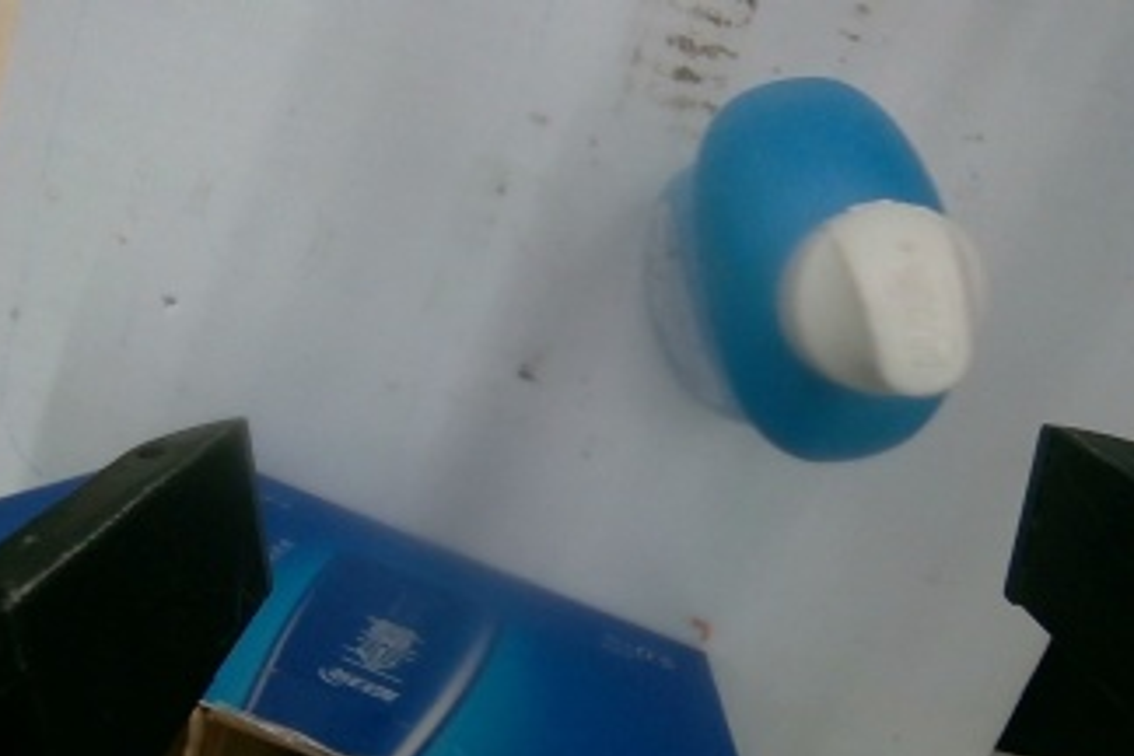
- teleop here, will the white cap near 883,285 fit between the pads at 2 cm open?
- no
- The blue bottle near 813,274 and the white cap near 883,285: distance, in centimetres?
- Roughly 1.2 cm in a straight line.
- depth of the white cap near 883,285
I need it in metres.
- Estimated at 0.122 m.
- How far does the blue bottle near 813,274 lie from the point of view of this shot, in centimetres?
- The camera is 13.0 cm from the blue bottle near 813,274.
